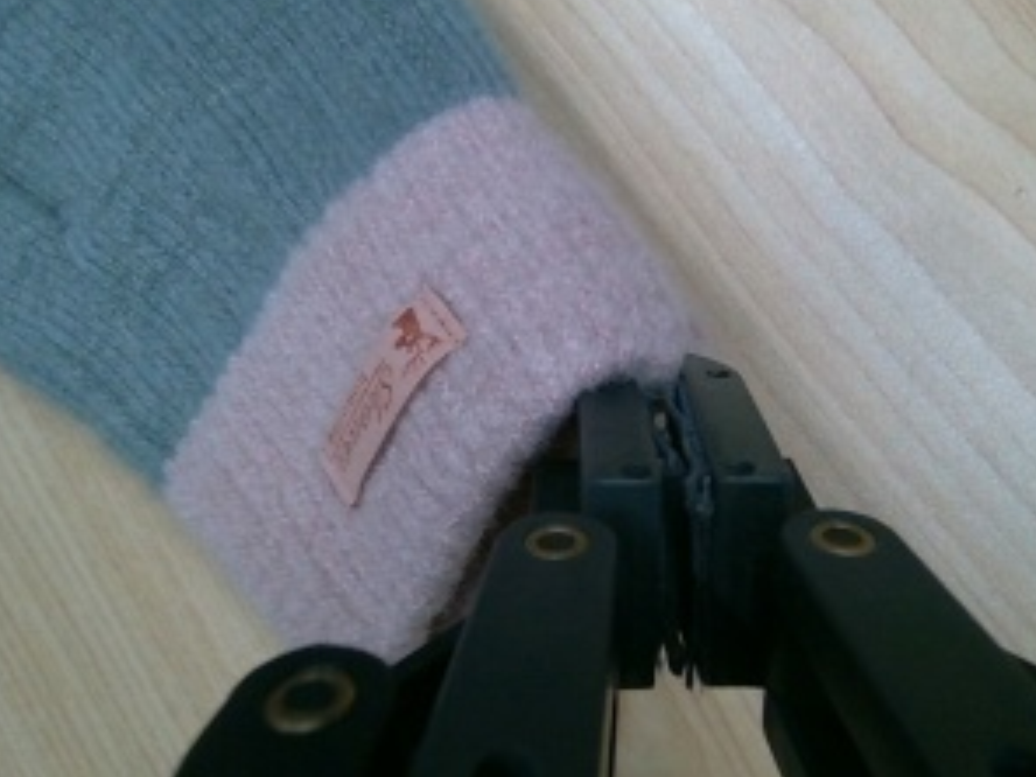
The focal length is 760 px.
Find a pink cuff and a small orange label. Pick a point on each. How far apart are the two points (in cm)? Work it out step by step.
Pink cuff: pixel (376, 484), depth: about 11.1 cm
Small orange label: pixel (390, 393), depth: about 11.3 cm
Offset across the image: about 1.3 cm
Depth offset = 11.3 - 11.1 = 0.2 cm
Total distance = sqrt(offset across the image^2 + depth offset^2) = sqrt(1.3^2 + 0.2^2) = 1.3 cm
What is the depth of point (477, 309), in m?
0.111
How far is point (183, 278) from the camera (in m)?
0.137
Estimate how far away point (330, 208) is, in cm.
13.8
